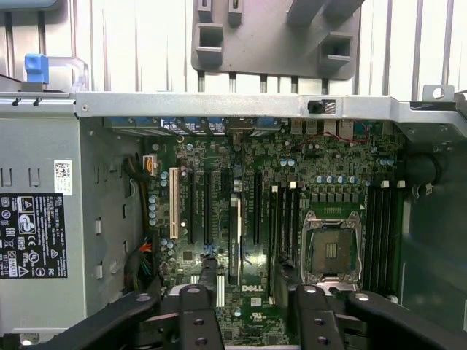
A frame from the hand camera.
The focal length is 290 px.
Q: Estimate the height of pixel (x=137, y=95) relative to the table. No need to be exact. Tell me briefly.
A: It's 17 centimetres up.
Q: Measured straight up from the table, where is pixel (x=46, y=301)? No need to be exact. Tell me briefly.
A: It's 15 centimetres up.
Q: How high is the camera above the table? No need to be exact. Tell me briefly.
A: It's 37 centimetres up.
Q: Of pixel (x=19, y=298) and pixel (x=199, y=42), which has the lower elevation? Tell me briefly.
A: It's pixel (x=199, y=42).
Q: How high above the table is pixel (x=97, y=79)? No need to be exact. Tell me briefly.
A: It's 0 centimetres up.
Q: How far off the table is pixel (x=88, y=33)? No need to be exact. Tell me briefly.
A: Its height is 0 centimetres.
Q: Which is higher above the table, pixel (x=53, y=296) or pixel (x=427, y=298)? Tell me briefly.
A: Pixel (x=53, y=296) is higher.
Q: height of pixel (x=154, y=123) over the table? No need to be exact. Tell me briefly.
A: Its height is 12 centimetres.
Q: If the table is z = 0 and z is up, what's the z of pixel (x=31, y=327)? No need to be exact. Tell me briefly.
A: Its height is 15 centimetres.
